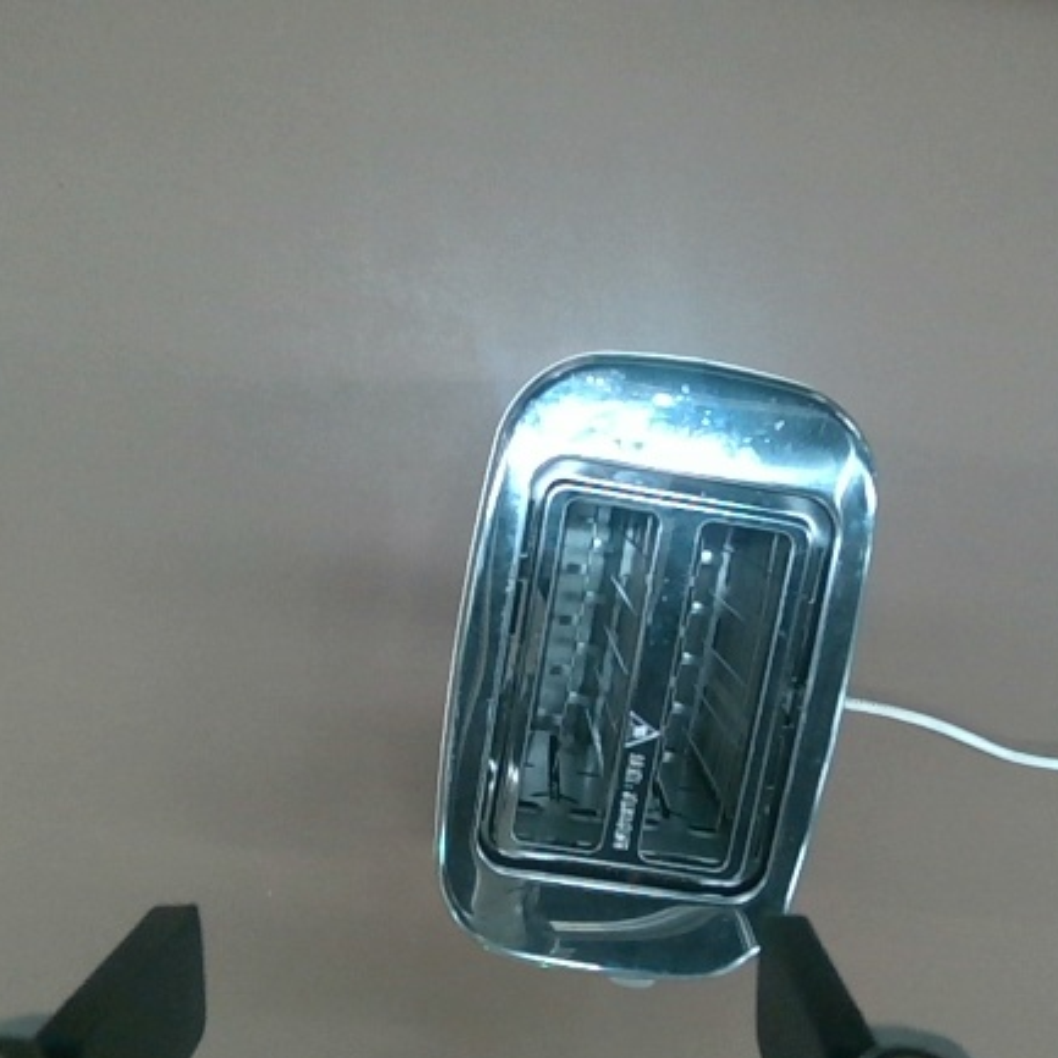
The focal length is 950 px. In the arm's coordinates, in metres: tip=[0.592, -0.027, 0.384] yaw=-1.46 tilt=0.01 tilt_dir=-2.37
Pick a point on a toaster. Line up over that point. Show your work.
Toaster: at (656, 663)
Going straight down, the gripper lands at: (514, 678)
Offset right in the image ~ 0.055 m
Offset up in the image ~ 0.005 m
Image right, in the arm's axes = (cos(yaw), sin(yaw)) = (cos(-1.46), sin(-1.46)) = (0.111, -0.994)
Image up, in the arm's axes = (-sin(yaw), cos(yaw)) = (0.994, 0.111)
Move = offset right * image right + offset up * image up = 0.055 * (0.111, -0.994) + 0.005 * (0.994, 0.111) = (0.011, -0.054) m
New position = tip + move = (0.592, -0.027) + (0.011, -0.054) = (0.603, -0.081) m
Distance to move = sqrt(0.011**2 + (-0.054)**2) = 0.055 m
Lined up to begin with (within 0.02 m)? 0.055 >= 0.02, so no
